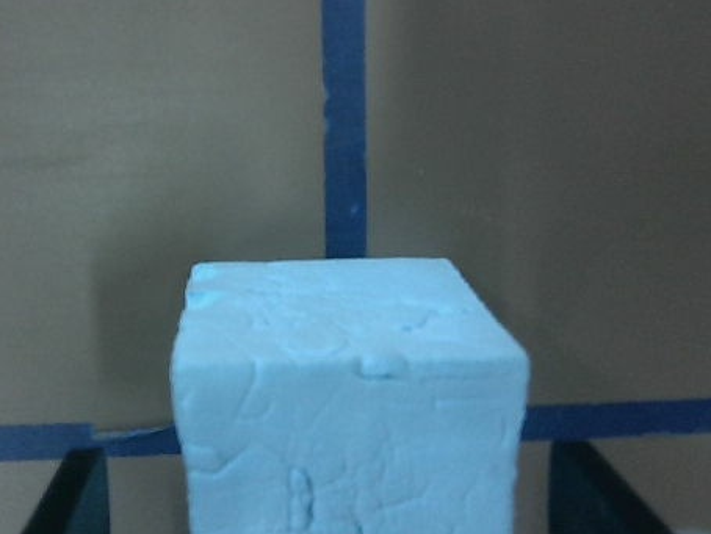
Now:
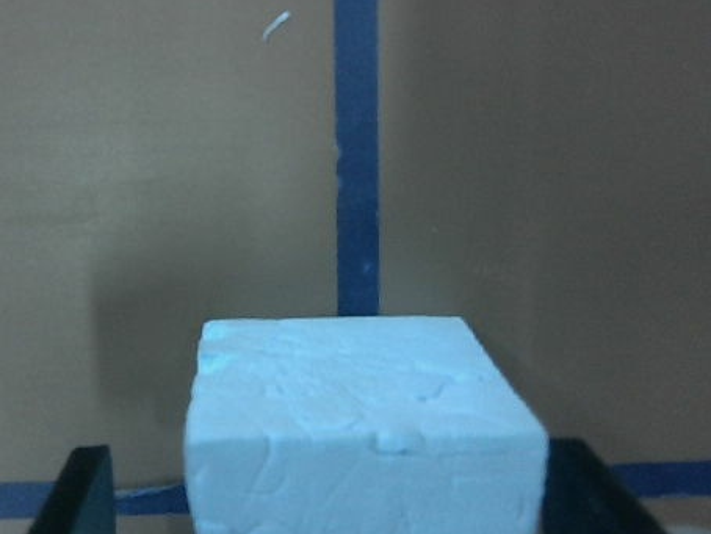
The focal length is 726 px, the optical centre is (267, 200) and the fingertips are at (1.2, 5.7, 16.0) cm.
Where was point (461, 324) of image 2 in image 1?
[447, 265]
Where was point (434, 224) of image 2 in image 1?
[421, 167]
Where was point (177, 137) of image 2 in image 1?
[165, 79]
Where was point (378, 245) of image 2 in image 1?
[365, 188]
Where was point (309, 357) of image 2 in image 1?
[296, 294]
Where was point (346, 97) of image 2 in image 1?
[334, 38]
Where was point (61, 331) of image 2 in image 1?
[52, 279]
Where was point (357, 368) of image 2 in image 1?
[343, 303]
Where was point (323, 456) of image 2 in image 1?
[308, 380]
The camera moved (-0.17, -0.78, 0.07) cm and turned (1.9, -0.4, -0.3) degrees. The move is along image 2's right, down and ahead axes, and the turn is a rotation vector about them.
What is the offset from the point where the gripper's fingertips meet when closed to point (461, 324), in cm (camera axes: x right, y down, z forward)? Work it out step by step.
In image 1: (447, 265)
Lens distortion: small
Without the rotation = (447, 265) rotated by (-1.9, 0.4, 0.3) degrees = (453, 290)
Parallax in y = 290 - 324 = -34 px
Pixels from centre = 290 - 200 = 90 px
Depth = (focal length * move down - pixels from centre * move ahead) / parallax = (726 * (-0.78) - 90 * 0.07) / (-34) = (-566.28 - 6.3) / (-34) = -572.58 / (-34) = 16.8 cm
Right of the camera = (x - centre x) * depth / focal length = (461 - 267) * 16.8 / 726 = 4.5 cm
Down from the camera = (y - centre y) * depth / focal length = (324 - 200) * 16.8 / 726 = 2.9 cm
From the fingertips = (right, down, depth) - fingertips = (4.5, 2.9, 16.8) - (1.2, 5.7, 16.0) = (3.3, -2.8, 0.8) cm
Between the fingers? no
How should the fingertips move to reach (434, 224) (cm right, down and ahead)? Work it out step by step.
In image 1: (421, 167)
Lens distortion: small
Without the rotation = (421, 167) rotated by (-1.9, 0.4, 0.3) degrees = (426, 192)
Parallax in y = 192 - 224 = -32 px
Pixels from centre = 192 - 200 = -8 px
Depth = (focal length * move down - pixels from centre * move ahead) / parallax = (726 * (-0.78) - (-8) * 0.07) / (-32) = (-566.28 - (-0.56)) / (-32) = -565.72 / (-32) = 17.7 cm
Right of the camera = (x - centre x) * depth / focal length = (434 - 267) * 17.7 / 726 = 4.1 cm
Down from the camera = (y - centre y) * depth / focal length = (224 - 200) * 17.7 / 726 = 0.6 cm
From the fingertips = (right, down, depth) - fingertips = (4.1, 0.6, 17.7) - (1.2, 5.7, 16.0) = (2.9, -5.1, 1.7) cm
Between the fingers? no
